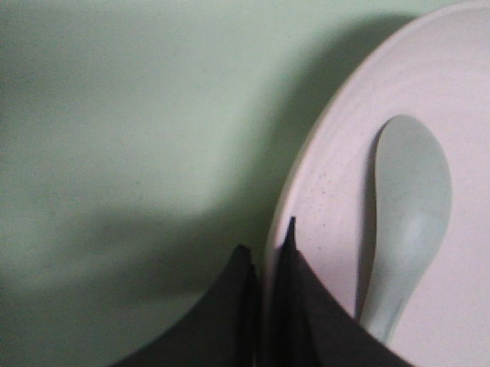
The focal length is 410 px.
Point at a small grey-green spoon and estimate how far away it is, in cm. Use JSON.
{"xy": [413, 186], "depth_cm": 16.2}
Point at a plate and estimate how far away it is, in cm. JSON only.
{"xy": [460, 69], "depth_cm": 18.5}
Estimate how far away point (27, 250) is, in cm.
10.5
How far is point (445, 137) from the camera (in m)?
0.190
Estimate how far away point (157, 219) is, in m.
0.124
